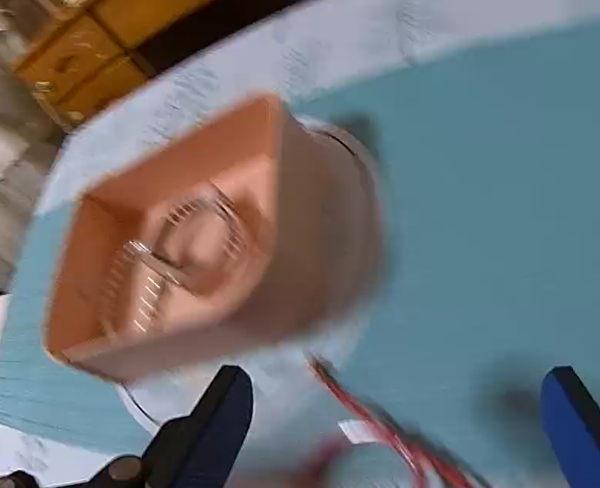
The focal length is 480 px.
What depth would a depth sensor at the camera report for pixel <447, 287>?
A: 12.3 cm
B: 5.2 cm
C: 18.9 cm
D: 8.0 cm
C
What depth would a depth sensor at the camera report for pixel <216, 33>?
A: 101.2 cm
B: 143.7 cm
A
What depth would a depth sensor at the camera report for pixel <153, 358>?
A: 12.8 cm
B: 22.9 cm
B
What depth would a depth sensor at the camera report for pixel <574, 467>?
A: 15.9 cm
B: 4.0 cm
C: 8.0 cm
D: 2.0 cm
C
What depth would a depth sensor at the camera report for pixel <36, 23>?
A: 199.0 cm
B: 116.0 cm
B
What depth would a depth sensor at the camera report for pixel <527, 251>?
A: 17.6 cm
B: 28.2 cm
A
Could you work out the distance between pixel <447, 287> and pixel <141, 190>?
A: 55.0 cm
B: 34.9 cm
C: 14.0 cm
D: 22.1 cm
D
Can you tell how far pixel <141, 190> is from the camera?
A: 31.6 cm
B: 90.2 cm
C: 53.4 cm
A
